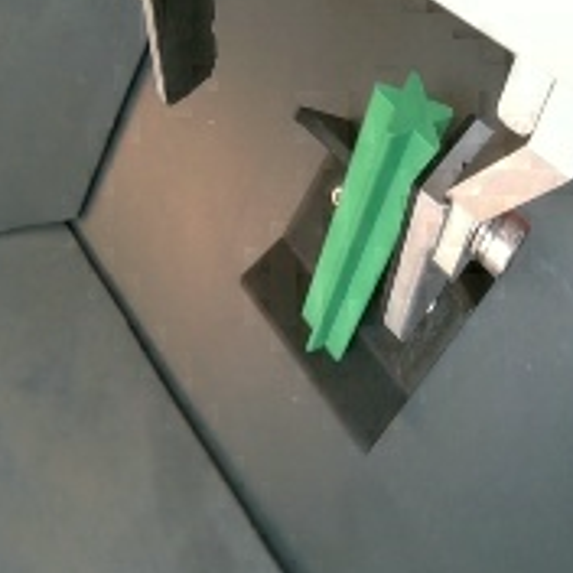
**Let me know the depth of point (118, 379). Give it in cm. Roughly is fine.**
Its depth is about 43 cm.

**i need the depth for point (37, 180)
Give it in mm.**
Close to 446 mm.

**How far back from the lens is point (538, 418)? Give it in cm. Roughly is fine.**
Around 31 cm.

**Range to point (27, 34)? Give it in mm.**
Its depth is about 389 mm.

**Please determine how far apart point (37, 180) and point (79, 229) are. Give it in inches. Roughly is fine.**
Best guess: 2 in.

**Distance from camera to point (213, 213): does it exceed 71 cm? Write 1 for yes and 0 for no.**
0

